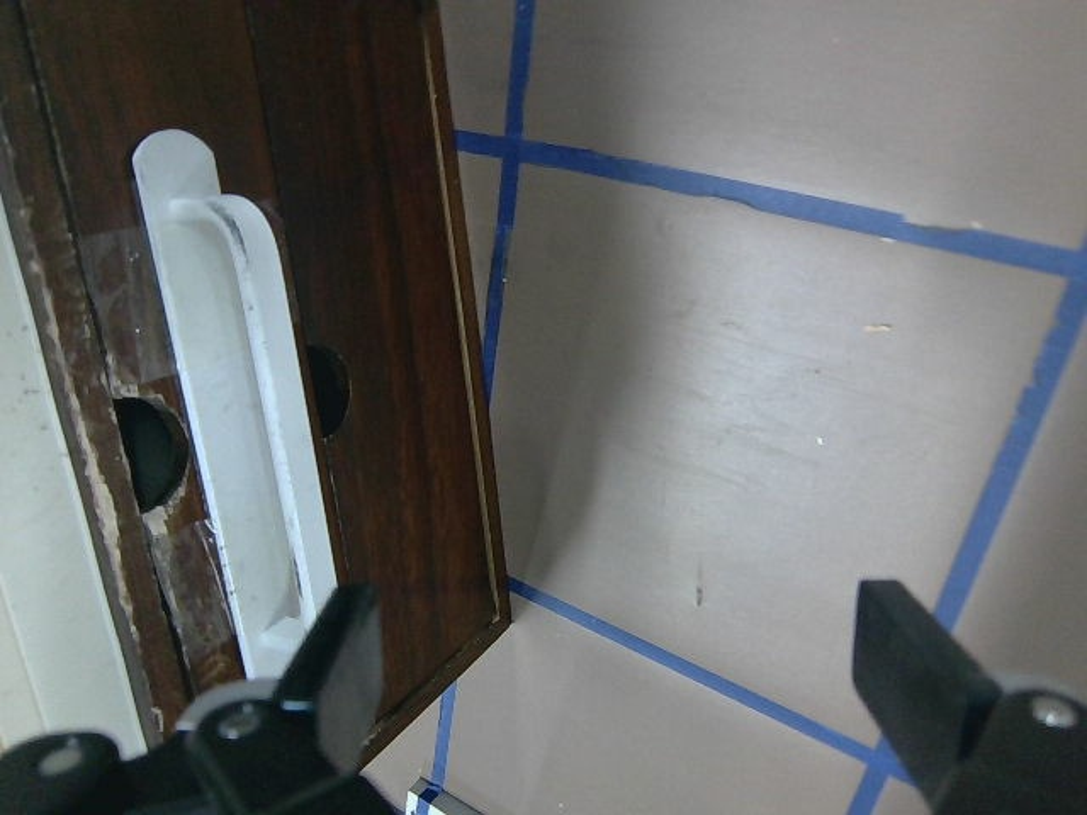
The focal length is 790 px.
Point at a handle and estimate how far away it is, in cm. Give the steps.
Position in the image: (213, 241)
Endpoints: (187, 410), (301, 385)
Apparent size = √((301 - 187)² + (410 - 385)²) = 117 px
Physical size ≈ 3.9 cm
Distance = focal length · physical size / apparent size = 790 · 3.9 / 117 = 26.3 cm
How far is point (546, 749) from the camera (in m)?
0.474
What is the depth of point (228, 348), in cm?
26.8
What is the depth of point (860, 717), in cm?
36.6
